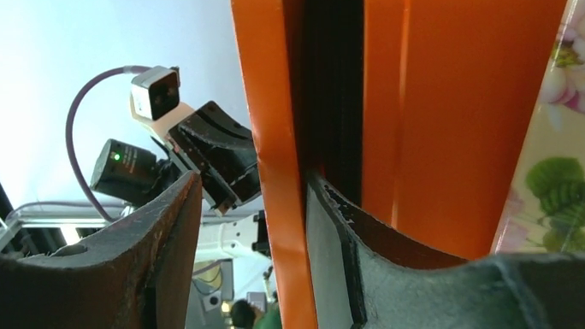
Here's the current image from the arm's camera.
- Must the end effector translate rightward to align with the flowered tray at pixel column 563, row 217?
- Yes
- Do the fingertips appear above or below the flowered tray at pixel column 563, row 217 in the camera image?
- Above
